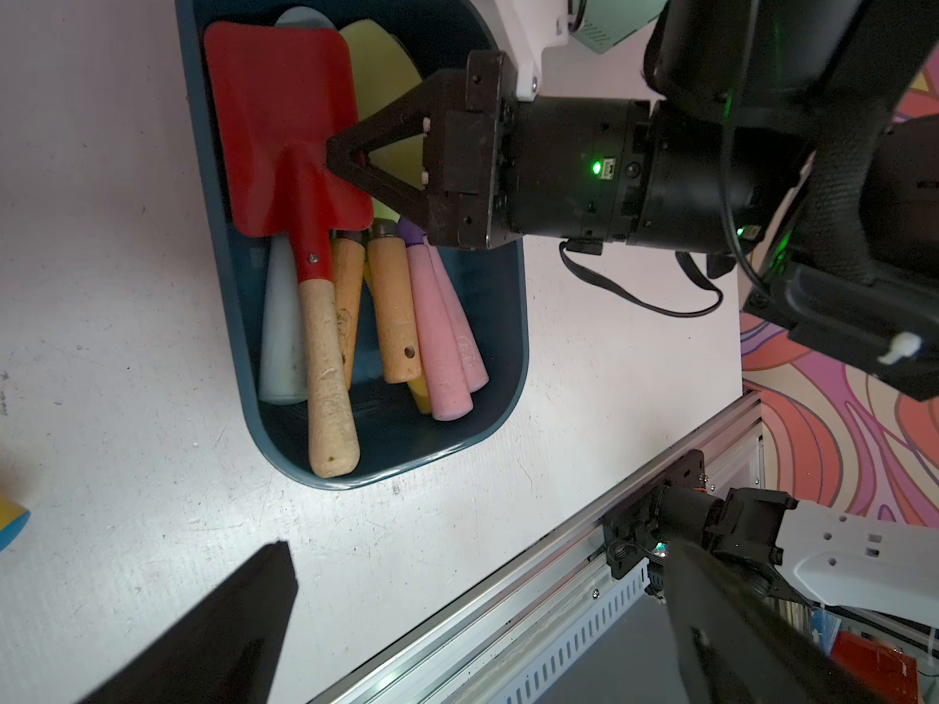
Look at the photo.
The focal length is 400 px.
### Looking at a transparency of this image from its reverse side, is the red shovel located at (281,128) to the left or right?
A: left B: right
B

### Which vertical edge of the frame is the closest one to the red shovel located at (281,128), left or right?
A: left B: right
A

